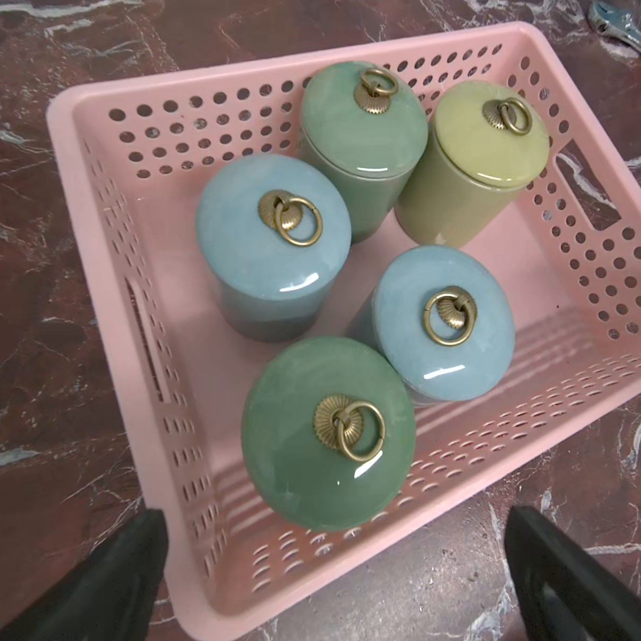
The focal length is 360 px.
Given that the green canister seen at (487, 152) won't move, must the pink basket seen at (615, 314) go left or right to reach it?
Left

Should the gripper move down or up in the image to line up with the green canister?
Up

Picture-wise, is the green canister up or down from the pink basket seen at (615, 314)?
Up

